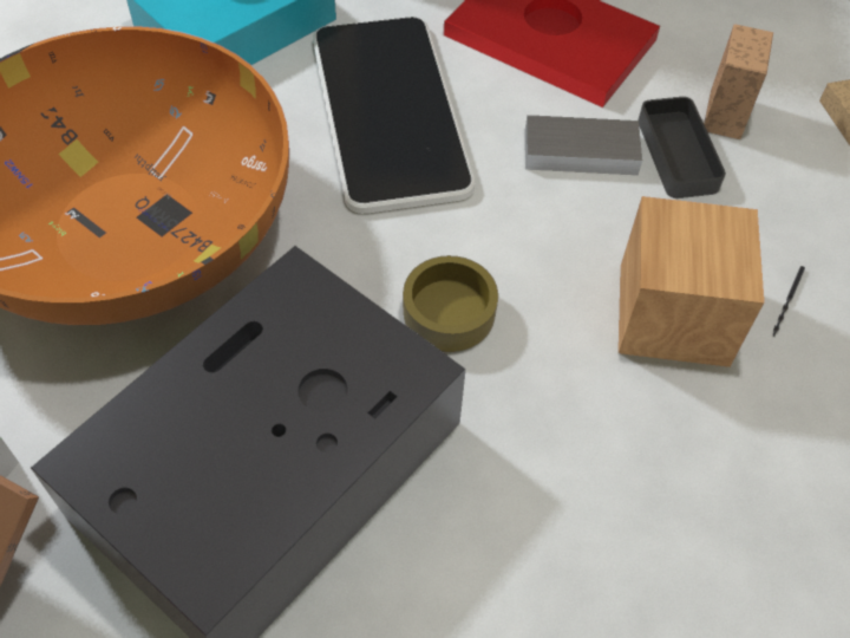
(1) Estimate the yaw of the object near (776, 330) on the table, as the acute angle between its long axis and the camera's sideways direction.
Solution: 61 deg
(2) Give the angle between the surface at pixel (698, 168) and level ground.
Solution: 0 deg
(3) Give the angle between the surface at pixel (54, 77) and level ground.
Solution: 69 deg
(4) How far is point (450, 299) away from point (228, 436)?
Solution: 6 in
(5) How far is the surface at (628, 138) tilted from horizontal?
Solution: 0 deg
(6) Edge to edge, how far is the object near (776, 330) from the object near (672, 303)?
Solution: 1 in
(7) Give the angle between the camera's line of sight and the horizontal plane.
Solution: 56 deg
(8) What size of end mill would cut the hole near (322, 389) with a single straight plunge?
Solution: 1 in
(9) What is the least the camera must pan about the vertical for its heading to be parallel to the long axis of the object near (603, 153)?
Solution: 89 deg
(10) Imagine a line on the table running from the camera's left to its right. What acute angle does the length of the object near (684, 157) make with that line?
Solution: 80 deg
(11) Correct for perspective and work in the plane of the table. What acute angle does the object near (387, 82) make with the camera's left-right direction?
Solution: 79 deg
